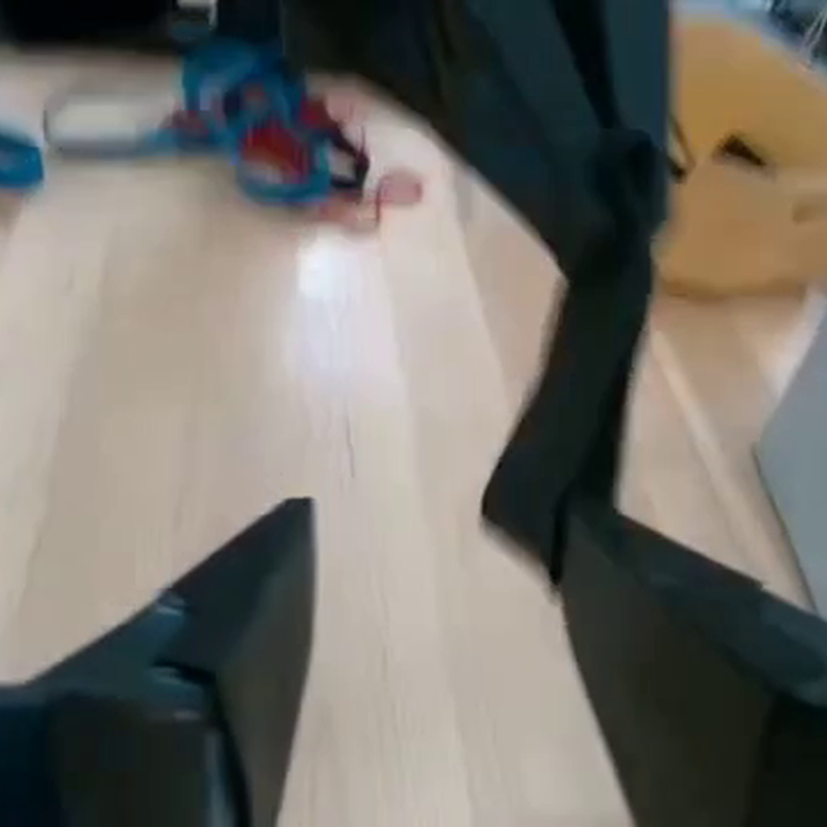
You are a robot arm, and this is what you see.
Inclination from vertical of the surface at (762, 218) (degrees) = 10
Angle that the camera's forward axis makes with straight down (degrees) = 44
